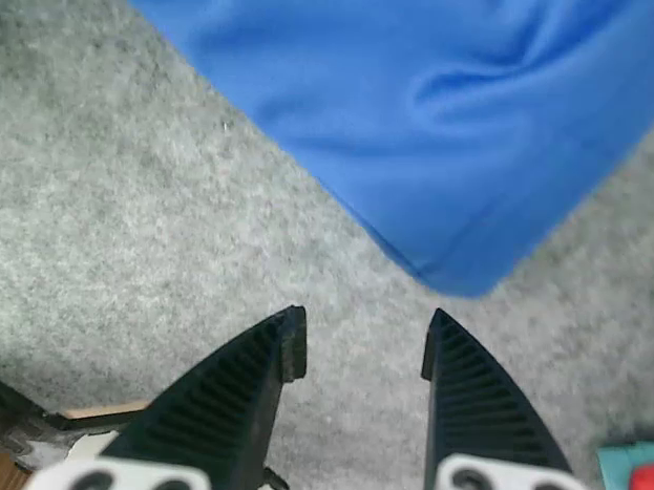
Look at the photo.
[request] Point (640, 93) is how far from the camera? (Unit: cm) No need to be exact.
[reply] Roughly 14 centimeters.
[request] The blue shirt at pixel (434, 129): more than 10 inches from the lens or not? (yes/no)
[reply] No
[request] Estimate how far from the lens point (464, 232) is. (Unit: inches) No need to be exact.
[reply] I'd say 7 inches.
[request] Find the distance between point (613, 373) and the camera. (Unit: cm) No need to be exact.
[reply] I'd say 19 centimeters.
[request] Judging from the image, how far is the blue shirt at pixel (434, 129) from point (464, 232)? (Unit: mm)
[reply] 39 millimeters
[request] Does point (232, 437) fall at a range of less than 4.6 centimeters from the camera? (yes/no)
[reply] No
